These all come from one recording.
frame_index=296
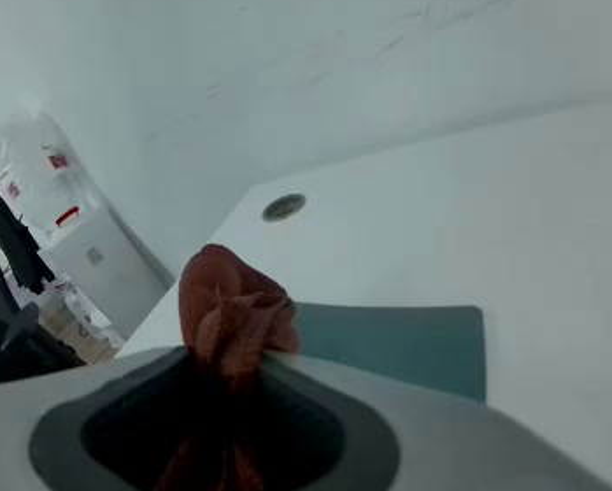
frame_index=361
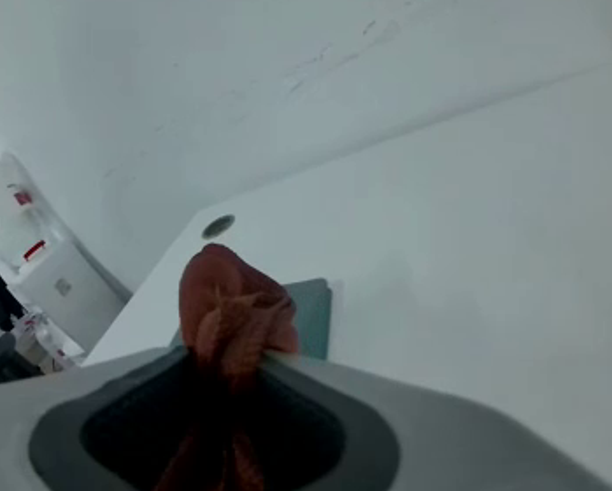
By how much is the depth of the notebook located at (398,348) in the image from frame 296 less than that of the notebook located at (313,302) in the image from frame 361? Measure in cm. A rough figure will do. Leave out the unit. 6
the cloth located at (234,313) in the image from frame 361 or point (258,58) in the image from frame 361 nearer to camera cloth located at (234,313) in the image from frame 361
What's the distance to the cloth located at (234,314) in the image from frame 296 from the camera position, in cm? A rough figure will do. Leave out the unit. 10
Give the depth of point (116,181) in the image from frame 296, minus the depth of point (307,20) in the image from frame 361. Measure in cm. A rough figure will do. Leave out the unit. 36
